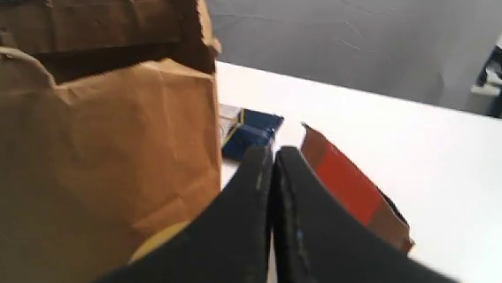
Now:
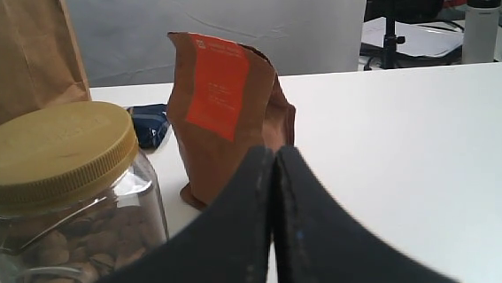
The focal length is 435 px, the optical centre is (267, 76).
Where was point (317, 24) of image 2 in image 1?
[443, 16]
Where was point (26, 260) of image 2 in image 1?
out of view
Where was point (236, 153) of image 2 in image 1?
hidden
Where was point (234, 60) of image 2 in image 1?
[366, 196]
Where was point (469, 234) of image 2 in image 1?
out of view
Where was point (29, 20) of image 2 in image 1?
[185, 128]
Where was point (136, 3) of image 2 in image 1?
out of view
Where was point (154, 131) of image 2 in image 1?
hidden
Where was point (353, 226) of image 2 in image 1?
on the gripper
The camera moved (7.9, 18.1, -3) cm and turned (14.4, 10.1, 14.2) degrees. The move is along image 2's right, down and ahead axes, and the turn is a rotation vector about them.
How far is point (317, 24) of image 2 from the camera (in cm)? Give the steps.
Same point in image 1: (443, 16)
Lens distortion: small
Corrected for the turn = (443, 16) rotated by (-14.4, -10.1, -14.2) degrees = (352, 96)
Shift in y = 96 - 24 = 72 px
Pixels from centre = 96 - 76 = 20 px
Depth = (focal length × move down - pixels from centre × move ahead) / shift = (435 × 18.1 - 20 × (-3)) / 72 = (7873.5 - (-60)) / 72 = 7933.5 / 72 = 110.2 cm
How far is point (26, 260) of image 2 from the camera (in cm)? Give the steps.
Same point in image 1: out of view, so can't triangulate
Estimated depth ≈ 23.3 cm
